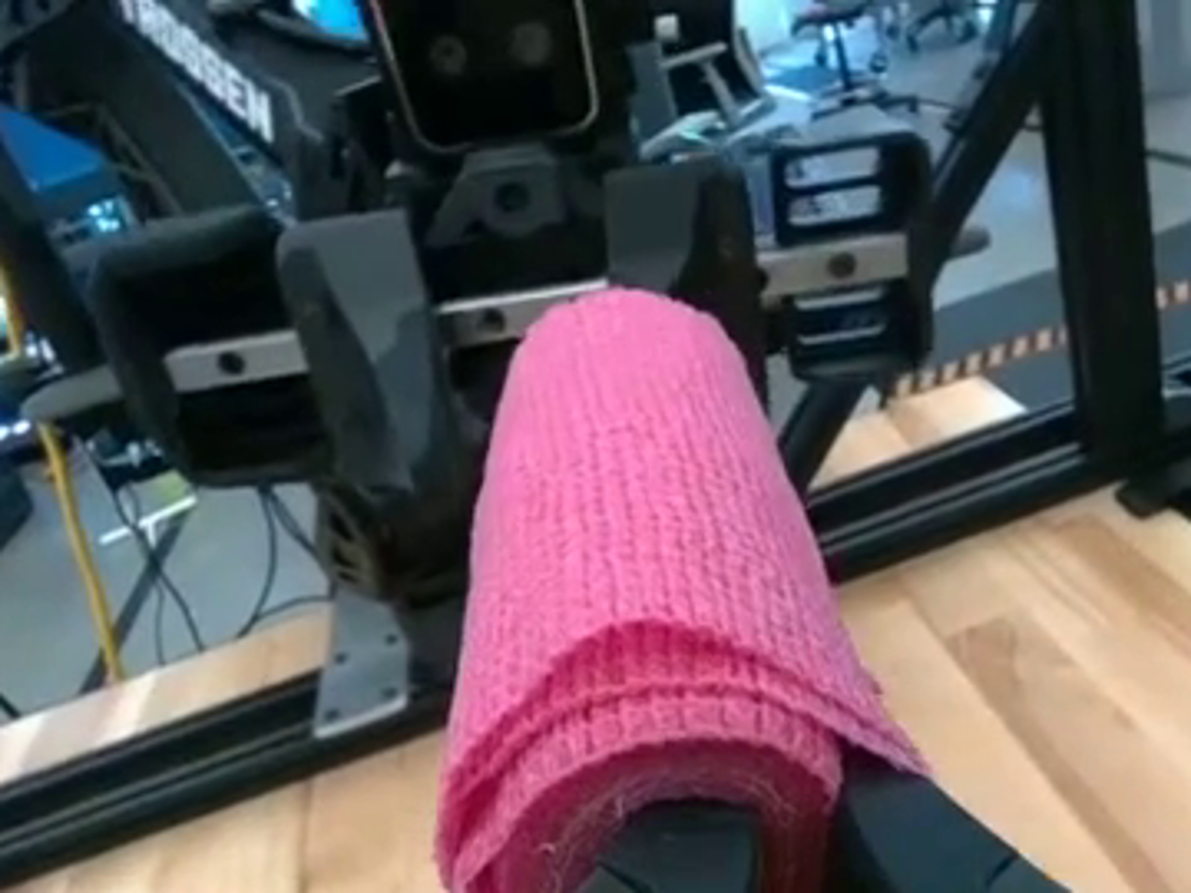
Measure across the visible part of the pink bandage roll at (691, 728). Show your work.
True size ≈ 4.1 cm
Endpoints: (456, 698), (915, 757)
Size in pixels = √((915 - 456)² + (757 - 698)²) = 463 px
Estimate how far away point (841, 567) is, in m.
0.558
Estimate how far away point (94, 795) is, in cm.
57.7
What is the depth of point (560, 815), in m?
0.084
